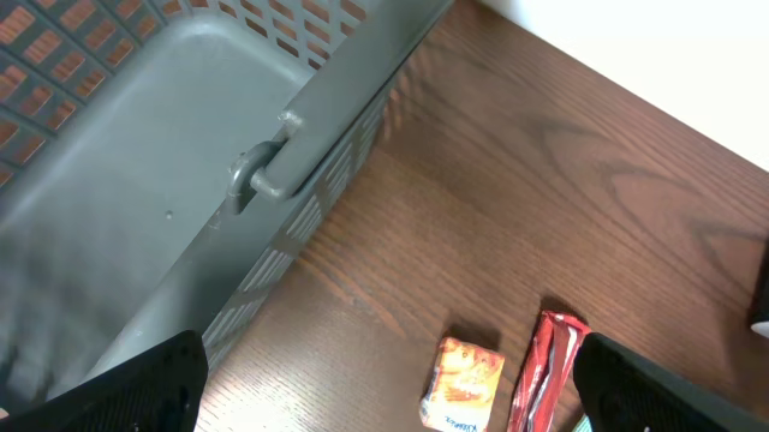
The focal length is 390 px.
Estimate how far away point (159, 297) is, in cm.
13.6
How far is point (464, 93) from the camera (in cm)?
41.2
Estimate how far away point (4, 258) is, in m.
0.299
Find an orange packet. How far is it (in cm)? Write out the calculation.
Position in the image: (458, 401)
Endpoints: (433, 380), (493, 399)
Apparent size = √((493 - 433)² + (399 - 380)²) = 63 px
True size ≈ 5.2 cm
Distance from the camera = focal length × true size / apparent size = 390 × 5.2 / 63 = 32.2 cm
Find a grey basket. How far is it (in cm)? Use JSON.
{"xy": [185, 144], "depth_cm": 33.4}
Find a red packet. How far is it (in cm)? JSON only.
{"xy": [561, 331], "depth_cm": 34.7}
